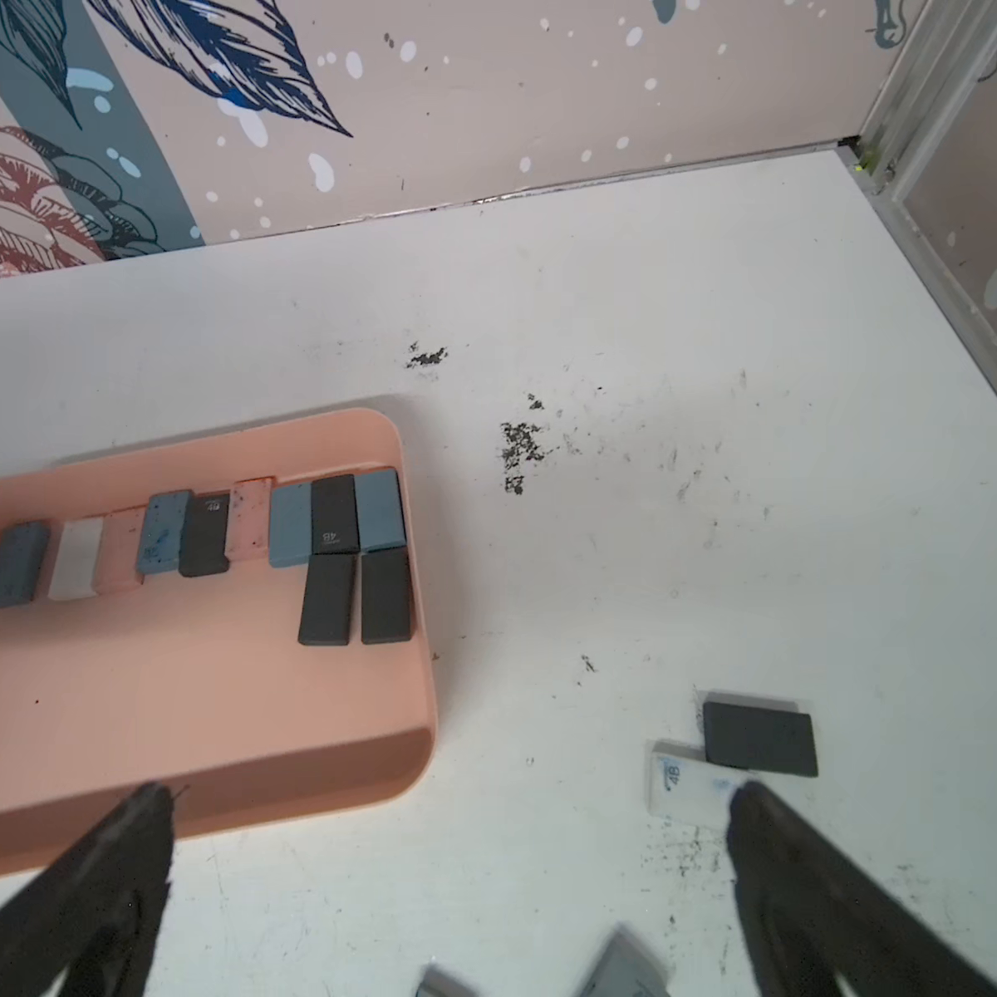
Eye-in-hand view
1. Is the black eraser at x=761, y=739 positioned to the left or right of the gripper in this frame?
Right, no doubt.
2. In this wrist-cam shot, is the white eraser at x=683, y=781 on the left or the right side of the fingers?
Right, judging by the image.
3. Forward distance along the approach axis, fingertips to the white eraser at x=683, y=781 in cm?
I'd say 10.7 cm.
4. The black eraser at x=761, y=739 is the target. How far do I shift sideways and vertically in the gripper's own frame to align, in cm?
Move 13.9 cm right and 11.8 cm down.
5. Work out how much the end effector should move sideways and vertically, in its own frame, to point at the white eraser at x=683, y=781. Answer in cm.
You'd move 10.2 cm right and 12.9 cm down.
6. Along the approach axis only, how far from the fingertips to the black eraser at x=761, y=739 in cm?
It's 11.9 cm.
